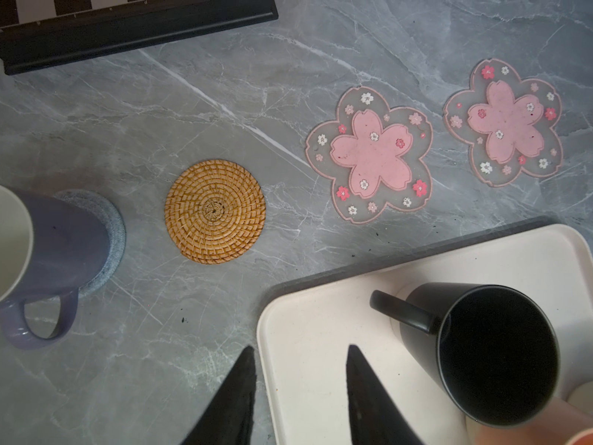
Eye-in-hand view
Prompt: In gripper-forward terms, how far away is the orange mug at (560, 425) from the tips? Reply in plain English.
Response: The along-axis distance from the fingertips to the orange mug at (560, 425) works out to 1.5 in.

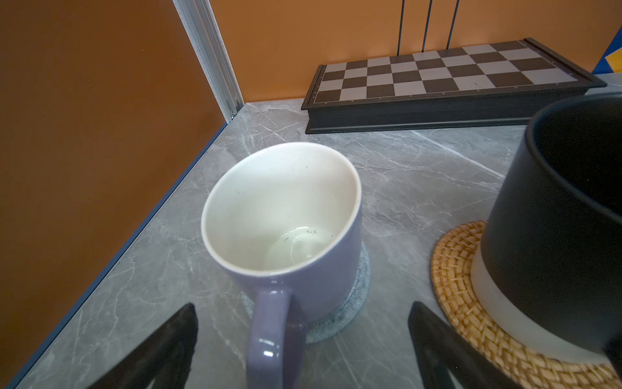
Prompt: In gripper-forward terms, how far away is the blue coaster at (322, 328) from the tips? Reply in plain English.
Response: The along-axis distance from the fingertips to the blue coaster at (322, 328) works out to 1.3 in.

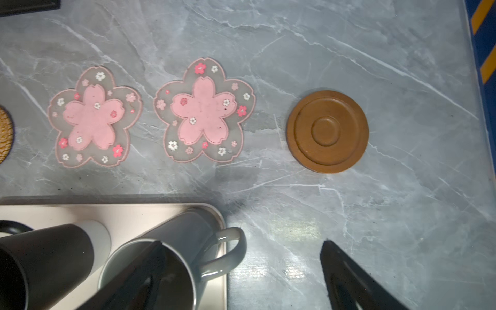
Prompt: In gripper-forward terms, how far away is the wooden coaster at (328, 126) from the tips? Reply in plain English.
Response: The along-axis distance from the fingertips to the wooden coaster at (328, 126) works out to 6.7 in.

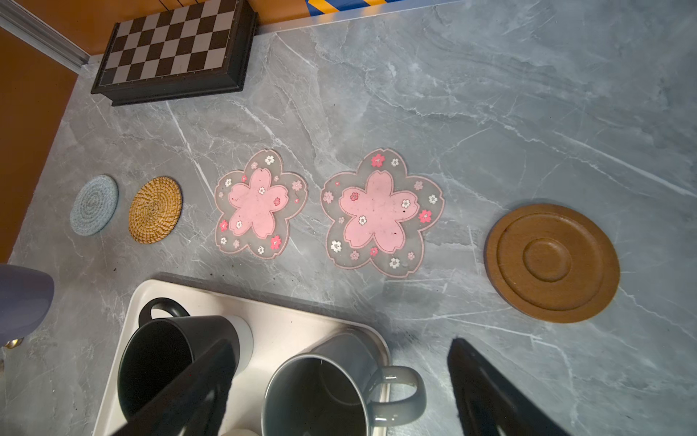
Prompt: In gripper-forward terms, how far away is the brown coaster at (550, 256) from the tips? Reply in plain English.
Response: The along-axis distance from the fingertips to the brown coaster at (550, 256) works out to 5.4 in.

